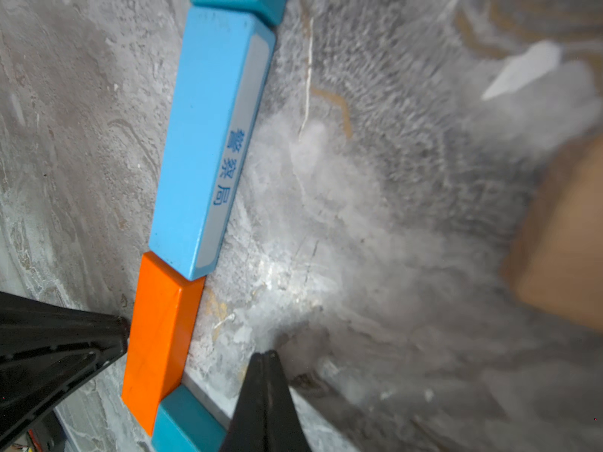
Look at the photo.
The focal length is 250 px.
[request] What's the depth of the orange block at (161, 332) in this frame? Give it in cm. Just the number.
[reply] 10
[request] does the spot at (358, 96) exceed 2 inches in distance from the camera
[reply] Yes
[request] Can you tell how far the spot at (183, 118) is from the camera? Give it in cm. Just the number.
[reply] 8
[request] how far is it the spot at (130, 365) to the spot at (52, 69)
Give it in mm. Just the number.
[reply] 183
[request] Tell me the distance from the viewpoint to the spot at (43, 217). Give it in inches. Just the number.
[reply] 7
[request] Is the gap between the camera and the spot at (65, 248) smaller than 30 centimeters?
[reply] Yes
